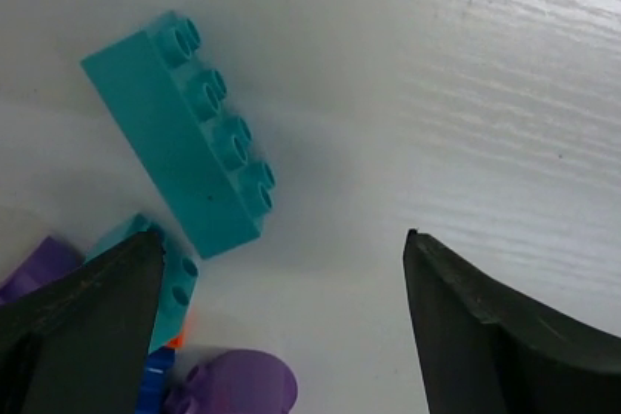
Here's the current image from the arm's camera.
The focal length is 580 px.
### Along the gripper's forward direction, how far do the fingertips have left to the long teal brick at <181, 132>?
0.02 m

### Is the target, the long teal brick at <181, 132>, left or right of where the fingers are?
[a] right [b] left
b

